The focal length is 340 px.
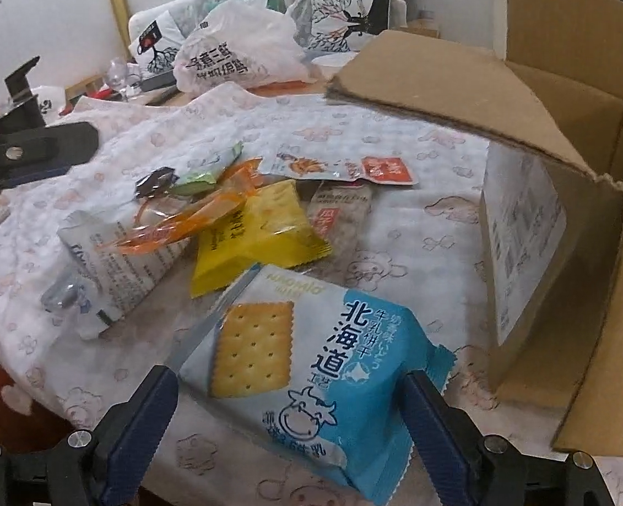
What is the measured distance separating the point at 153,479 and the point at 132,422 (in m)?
0.077

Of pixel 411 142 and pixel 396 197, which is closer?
pixel 396 197

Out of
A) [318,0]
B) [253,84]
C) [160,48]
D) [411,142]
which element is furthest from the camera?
[160,48]

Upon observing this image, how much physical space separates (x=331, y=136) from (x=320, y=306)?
0.881 ft

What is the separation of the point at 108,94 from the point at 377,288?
2.979 feet

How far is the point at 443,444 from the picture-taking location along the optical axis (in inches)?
2.81

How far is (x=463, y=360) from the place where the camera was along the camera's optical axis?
14.7 centimetres

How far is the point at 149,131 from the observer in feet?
1.259

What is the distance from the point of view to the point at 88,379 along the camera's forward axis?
155mm

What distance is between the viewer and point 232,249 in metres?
0.189

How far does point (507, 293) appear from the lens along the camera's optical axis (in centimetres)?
13.5

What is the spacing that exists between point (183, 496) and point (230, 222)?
0.528 ft

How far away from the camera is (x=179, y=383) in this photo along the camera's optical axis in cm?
11.1

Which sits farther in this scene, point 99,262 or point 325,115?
point 325,115

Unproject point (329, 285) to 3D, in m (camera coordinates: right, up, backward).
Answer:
(0.007, -0.013, -0.135)

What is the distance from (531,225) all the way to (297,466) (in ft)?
0.443

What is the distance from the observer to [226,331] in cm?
12.1

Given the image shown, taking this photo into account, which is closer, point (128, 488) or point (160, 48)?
point (128, 488)

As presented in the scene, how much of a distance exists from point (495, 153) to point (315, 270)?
0.135 m

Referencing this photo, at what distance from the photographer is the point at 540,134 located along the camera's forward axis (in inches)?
2.77

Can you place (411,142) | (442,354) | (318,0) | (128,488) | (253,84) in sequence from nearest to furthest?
1. (128,488)
2. (442,354)
3. (411,142)
4. (253,84)
5. (318,0)

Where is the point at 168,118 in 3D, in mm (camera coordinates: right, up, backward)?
(-186, 184, -401)

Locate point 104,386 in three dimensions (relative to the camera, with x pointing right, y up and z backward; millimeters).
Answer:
(-114, -72, -152)
